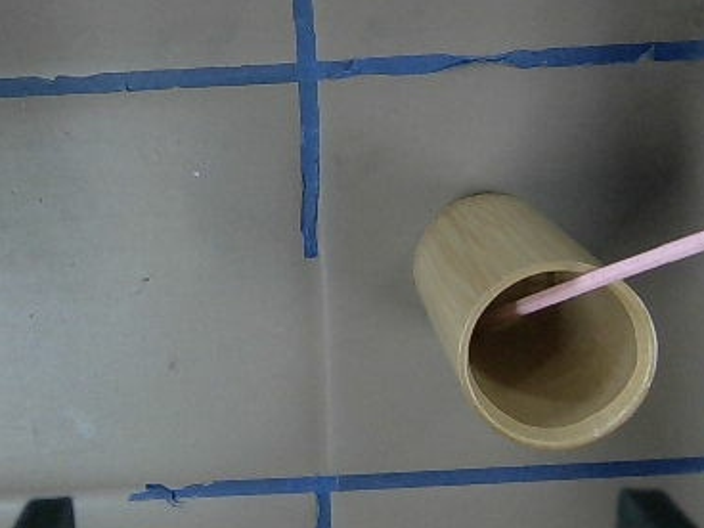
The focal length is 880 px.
Measure the straight-line distance from the spot at pixel <632, 18> to the spot at pixel <546, 236>.
(1) 0.088 metres
(2) 0.135 metres
(2) 0.135 metres
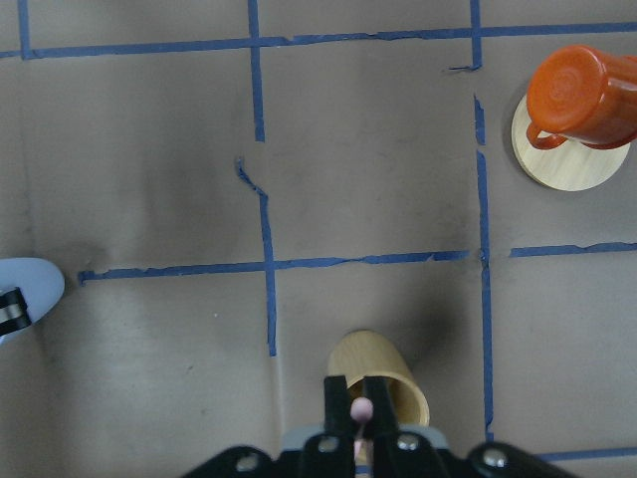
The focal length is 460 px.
Measure the straight-line distance from the spot at pixel <239, 35> to the spot at pixel <197, 327>.
(1) 0.659 metres
(2) 0.316 metres
(2) 0.316 metres
